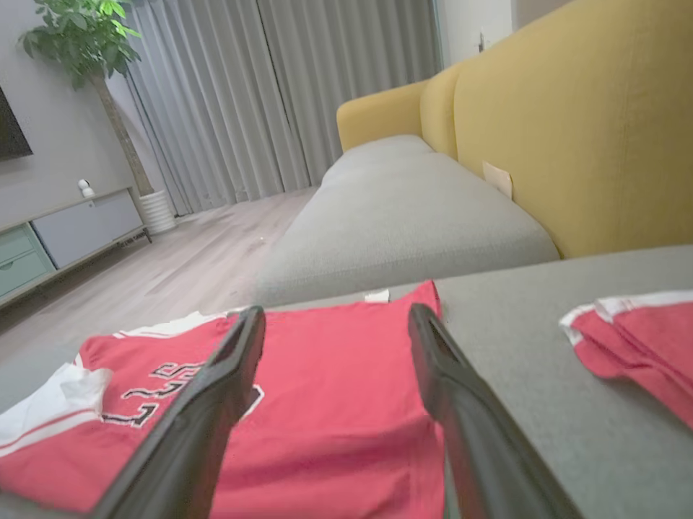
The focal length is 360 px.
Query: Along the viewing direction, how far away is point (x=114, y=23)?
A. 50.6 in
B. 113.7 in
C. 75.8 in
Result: B.
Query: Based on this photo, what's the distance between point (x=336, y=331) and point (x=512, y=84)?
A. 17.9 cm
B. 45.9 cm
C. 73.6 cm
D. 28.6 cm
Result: C.
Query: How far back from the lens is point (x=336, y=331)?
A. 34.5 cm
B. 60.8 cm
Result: A.
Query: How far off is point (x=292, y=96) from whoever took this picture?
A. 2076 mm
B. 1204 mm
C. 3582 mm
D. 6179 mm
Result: C.
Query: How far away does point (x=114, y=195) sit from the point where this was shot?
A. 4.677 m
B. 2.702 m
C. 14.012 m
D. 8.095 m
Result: B.
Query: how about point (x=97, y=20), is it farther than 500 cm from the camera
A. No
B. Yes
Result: A.
